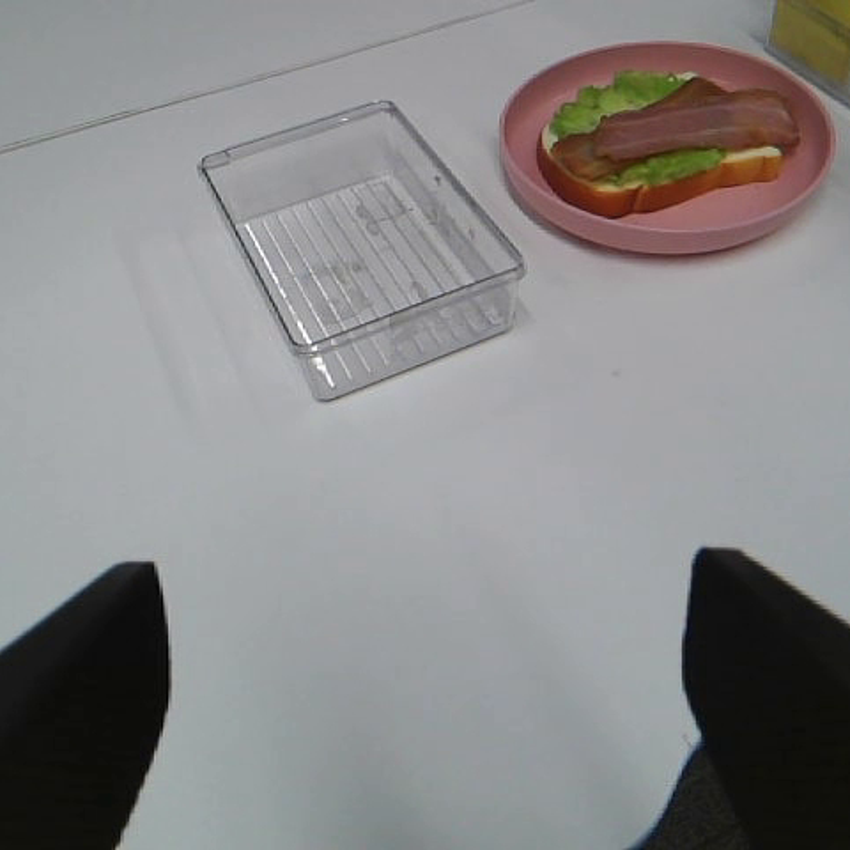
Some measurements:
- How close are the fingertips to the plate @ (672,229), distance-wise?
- About 43.1 cm.
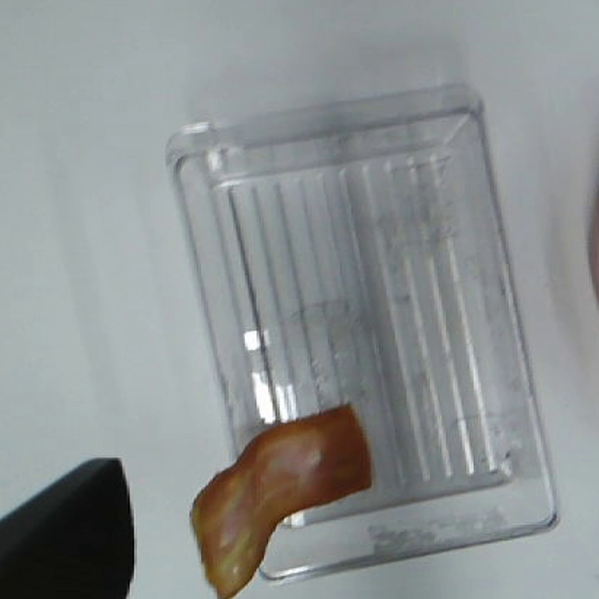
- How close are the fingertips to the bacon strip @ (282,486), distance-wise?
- About 22.5 cm.
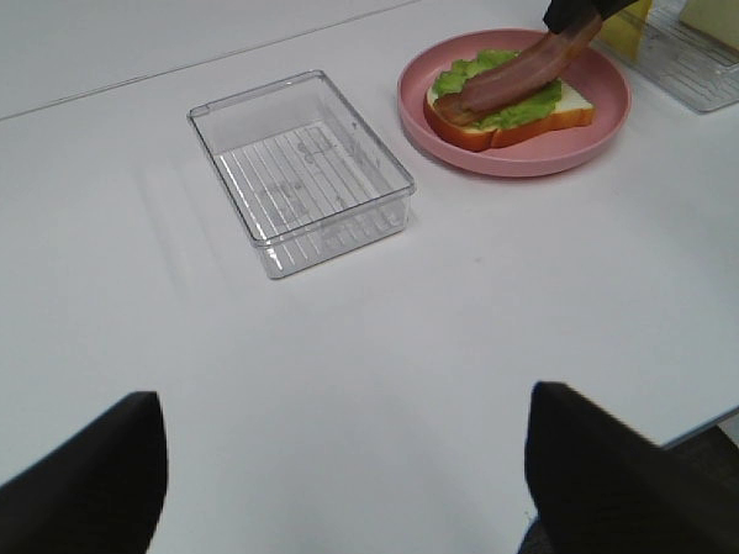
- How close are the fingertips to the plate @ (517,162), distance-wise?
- About 43.0 cm.
